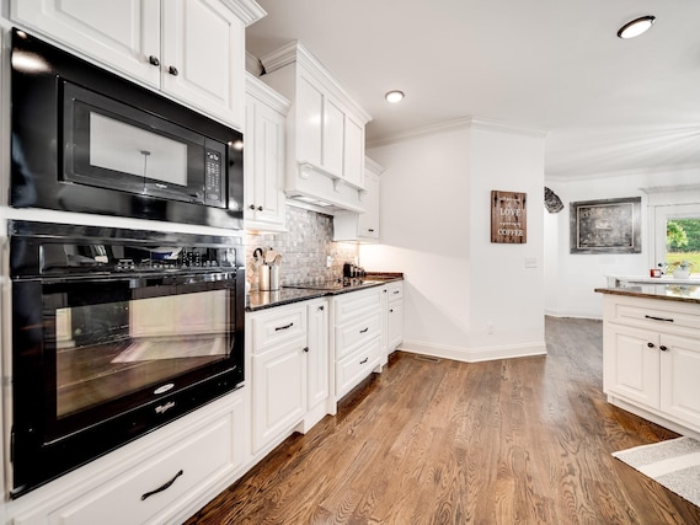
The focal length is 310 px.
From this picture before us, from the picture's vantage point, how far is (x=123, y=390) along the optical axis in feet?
3.53

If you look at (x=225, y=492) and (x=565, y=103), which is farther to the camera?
(x=565, y=103)

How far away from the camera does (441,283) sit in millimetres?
3605

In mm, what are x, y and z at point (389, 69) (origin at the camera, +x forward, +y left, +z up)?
(2542, -332, 1611)

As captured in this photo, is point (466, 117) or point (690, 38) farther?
point (466, 117)

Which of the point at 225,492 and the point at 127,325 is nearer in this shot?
the point at 127,325

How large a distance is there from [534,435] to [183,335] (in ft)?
7.21

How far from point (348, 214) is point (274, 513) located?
260 cm

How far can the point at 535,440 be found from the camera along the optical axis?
76.4 inches

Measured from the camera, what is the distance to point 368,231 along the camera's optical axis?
11.8 ft

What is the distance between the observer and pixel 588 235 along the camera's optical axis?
5751 mm

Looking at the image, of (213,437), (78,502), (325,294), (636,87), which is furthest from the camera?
(636,87)

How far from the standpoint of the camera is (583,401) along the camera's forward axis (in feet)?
8.08

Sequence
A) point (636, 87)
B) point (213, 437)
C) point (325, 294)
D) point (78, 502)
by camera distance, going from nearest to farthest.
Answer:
1. point (78, 502)
2. point (213, 437)
3. point (325, 294)
4. point (636, 87)

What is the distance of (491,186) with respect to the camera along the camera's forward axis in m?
3.55

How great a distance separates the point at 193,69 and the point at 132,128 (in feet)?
1.38

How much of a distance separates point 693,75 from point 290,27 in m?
3.39

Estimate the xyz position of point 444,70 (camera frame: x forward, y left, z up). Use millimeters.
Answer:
(2563, -801, 1616)

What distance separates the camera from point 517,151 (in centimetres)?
365

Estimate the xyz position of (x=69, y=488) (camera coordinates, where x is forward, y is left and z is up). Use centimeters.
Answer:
(92, 84, -68)

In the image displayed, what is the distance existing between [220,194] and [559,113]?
3670 millimetres

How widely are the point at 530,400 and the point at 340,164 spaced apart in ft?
8.39

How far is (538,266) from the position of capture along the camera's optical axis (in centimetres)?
371
